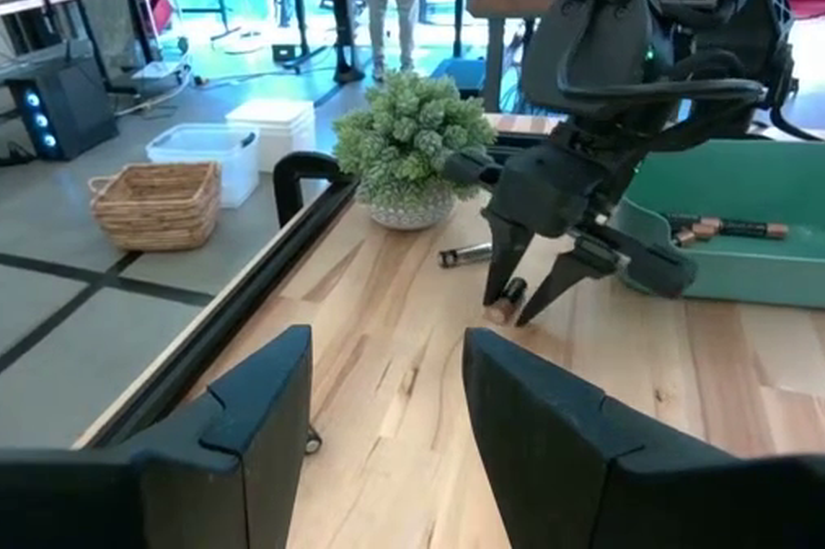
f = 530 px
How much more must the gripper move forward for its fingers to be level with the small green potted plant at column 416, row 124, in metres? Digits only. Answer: 0.372
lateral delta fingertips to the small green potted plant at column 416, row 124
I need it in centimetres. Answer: 5.1 right
